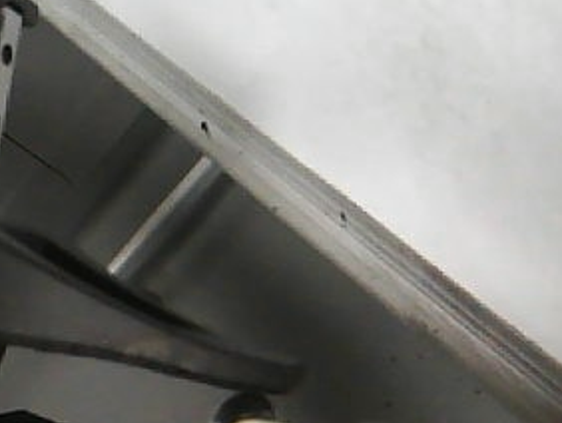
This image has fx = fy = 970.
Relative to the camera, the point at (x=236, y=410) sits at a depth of eighteen centimetres.
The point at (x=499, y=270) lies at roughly twenty-four centimetres from the camera.
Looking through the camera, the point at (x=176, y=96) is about thirty-two centimetres away.
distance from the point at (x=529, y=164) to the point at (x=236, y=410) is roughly nine centimetres
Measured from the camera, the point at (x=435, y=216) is twenty-five centimetres away.
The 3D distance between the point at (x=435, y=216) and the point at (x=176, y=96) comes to eleven centimetres.
